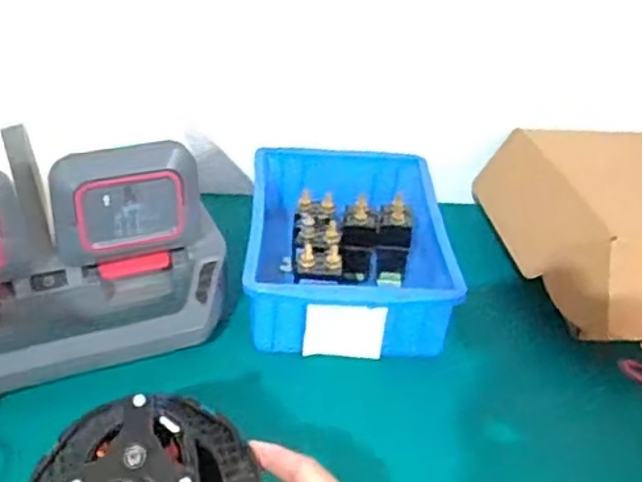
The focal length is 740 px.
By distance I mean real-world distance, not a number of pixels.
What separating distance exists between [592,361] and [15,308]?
1.494 feet

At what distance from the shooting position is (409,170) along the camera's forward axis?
0.75m

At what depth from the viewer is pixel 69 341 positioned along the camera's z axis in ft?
1.85

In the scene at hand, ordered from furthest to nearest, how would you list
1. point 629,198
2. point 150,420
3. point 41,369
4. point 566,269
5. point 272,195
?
point 629,198 → point 272,195 → point 566,269 → point 41,369 → point 150,420

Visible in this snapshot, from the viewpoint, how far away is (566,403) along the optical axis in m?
0.57

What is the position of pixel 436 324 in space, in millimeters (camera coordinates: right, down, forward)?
(94, 68, 598)

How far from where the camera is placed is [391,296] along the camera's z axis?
0.59 meters

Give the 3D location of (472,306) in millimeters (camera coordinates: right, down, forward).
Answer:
(135, 58, 654)

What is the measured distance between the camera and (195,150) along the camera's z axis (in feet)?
2.68

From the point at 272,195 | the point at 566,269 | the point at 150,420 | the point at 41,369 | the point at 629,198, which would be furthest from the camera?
the point at 629,198

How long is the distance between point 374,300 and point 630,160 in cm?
44.8

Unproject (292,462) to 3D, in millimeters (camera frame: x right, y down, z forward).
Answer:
(-16, 126, 419)

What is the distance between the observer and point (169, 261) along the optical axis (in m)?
0.60

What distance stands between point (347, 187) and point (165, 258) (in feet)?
0.79

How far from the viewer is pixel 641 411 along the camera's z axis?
1.797ft

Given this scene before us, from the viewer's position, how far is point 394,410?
0.59 m

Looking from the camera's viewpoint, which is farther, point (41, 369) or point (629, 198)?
point (629, 198)

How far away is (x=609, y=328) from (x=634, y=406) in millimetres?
67

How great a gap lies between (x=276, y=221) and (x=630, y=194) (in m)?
0.43

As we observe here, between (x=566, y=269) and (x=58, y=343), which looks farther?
(x=566, y=269)

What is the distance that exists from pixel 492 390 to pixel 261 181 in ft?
0.93

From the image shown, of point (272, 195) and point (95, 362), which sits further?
point (272, 195)

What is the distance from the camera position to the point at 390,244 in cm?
65.7
